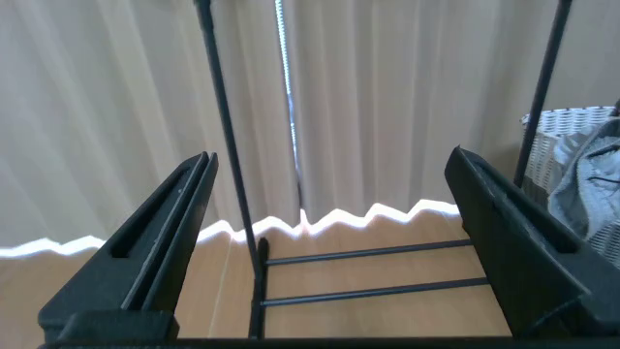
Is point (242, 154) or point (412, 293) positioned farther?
point (242, 154)

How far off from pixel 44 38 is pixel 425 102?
111.0 centimetres

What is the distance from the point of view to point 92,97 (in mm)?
954

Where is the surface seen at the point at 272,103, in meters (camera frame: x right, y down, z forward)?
(-0.099, -0.214, 0.987)

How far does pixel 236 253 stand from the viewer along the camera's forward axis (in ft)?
3.731

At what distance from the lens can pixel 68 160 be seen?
1061 millimetres

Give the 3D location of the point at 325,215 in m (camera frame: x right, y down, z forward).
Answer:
(0.081, 0.165, 1.211)

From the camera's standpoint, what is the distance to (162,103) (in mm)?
963

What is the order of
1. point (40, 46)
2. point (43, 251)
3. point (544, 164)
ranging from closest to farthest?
point (544, 164)
point (40, 46)
point (43, 251)

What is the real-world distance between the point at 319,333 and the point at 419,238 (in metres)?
0.494

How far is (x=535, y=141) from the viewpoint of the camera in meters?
0.770

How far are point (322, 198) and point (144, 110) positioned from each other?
658 millimetres

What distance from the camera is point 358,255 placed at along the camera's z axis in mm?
1060

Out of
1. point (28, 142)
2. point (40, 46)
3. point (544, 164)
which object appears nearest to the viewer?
point (544, 164)

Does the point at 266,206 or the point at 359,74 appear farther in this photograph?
the point at 266,206

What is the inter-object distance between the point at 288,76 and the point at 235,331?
737 mm

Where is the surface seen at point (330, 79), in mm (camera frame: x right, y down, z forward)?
(79, -280, 966)

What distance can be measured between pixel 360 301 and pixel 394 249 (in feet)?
0.770

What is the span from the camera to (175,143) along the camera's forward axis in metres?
1.040

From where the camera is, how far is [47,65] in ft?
2.985

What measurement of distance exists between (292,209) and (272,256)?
0.178 metres

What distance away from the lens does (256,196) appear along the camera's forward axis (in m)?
1.173

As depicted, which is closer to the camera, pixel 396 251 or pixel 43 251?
pixel 396 251
